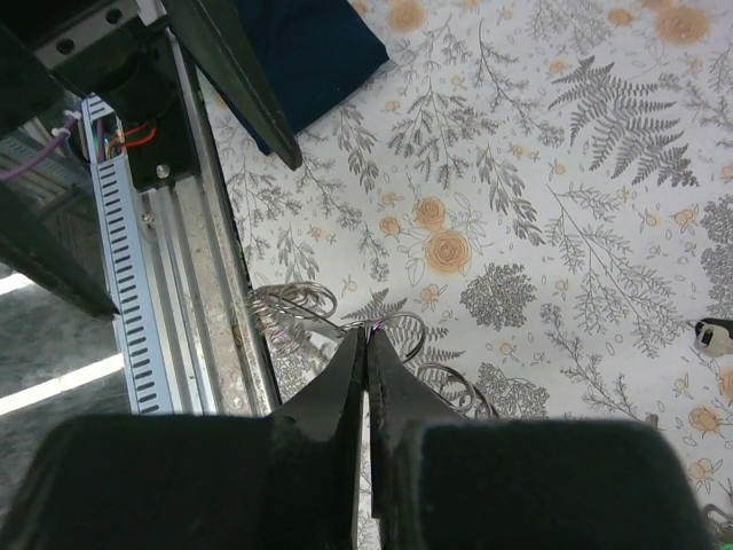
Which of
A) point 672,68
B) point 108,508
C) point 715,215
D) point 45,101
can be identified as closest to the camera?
point 108,508

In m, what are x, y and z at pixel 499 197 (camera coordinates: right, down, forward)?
(0.118, -0.075, 0.407)

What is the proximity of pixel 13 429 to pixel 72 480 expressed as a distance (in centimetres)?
52.2

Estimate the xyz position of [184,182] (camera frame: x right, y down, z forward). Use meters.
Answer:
(-0.191, -0.100, 0.460)

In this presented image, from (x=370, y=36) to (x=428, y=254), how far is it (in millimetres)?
222

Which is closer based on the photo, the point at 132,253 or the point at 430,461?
the point at 430,461

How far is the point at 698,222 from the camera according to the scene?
1.236 ft

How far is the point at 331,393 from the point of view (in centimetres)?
8.9

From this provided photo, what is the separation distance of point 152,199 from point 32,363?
0.652ft

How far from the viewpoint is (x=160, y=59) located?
47.9 centimetres

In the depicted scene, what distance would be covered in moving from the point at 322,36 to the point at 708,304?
41.9 cm

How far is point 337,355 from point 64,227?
48.6cm

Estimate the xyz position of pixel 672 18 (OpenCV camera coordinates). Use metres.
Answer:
(0.289, -0.250, 0.424)

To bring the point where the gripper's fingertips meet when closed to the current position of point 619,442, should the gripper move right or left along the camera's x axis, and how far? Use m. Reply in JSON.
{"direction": "right", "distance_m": 0.019}

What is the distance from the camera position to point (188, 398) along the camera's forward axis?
40.6 cm

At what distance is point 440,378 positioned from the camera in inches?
14.89

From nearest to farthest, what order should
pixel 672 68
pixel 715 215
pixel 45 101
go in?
pixel 45 101 → pixel 715 215 → pixel 672 68

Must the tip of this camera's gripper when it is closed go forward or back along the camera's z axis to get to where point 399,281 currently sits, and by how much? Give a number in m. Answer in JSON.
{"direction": "forward", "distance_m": 0.253}

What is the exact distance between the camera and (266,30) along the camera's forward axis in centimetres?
44.6

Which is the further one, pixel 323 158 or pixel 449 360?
pixel 323 158

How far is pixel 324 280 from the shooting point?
1.358 feet

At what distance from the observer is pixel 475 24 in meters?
0.453

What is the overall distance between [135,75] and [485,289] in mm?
379

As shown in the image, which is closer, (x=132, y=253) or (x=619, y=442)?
(x=619, y=442)

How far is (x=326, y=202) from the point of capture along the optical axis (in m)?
0.431

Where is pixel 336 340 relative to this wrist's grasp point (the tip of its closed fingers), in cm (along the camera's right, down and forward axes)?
(-3.0, 3.5, 25.0)

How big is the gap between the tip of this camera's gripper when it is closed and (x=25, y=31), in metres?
0.164
